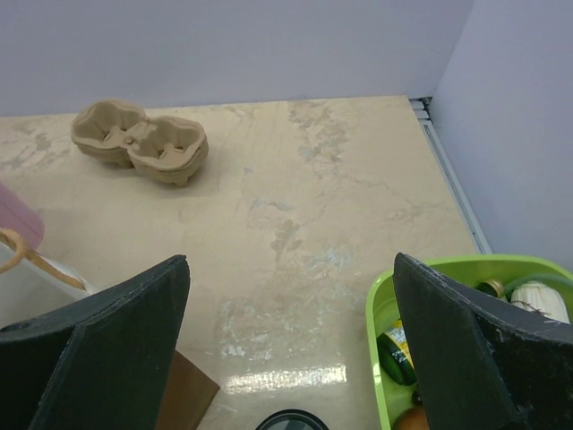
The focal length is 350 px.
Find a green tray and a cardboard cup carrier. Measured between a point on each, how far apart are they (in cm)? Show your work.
Green tray: pixel (385, 305), depth ≈ 46.3 cm
Cardboard cup carrier: pixel (139, 143), depth ≈ 54.4 cm
Gap across the image ≈ 42.8 cm
Depth gap = 54.4 − 46.3 = 8.1 cm
Straight-line distance = √(gap across the image² + depth gap²) = √(42.8² + 8.1²) = 43.6 cm
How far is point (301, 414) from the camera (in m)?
0.360
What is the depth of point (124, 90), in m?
0.652
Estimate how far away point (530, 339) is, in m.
0.063
